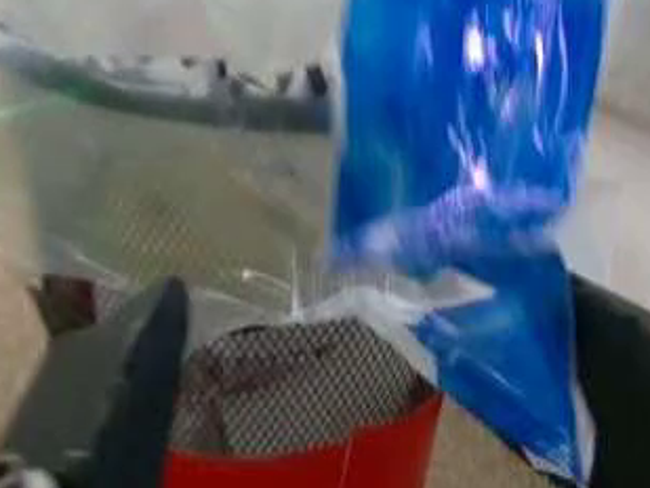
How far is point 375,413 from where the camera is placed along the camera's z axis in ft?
0.92

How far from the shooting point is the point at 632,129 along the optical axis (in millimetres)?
460

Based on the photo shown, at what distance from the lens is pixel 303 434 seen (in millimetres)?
271

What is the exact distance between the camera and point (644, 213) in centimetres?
46.4

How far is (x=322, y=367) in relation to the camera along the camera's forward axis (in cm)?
26.7

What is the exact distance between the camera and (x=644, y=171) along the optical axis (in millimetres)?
460

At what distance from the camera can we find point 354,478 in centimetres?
28.7

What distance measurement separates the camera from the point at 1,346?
588mm
